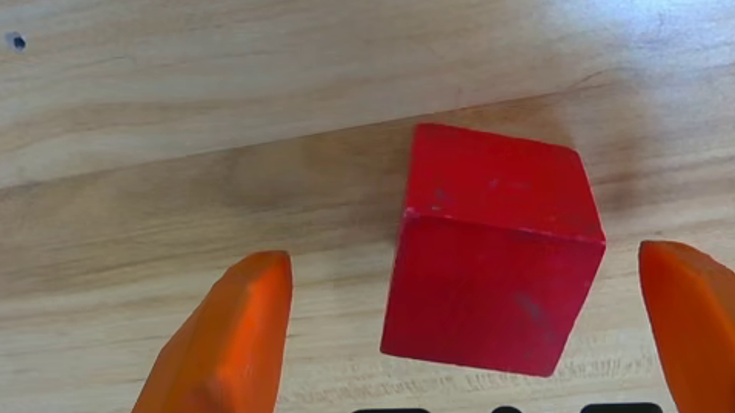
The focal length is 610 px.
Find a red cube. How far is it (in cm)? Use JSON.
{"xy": [495, 251], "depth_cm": 11.9}
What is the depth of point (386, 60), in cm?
14.0
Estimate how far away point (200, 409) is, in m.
0.098
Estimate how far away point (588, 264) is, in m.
0.120
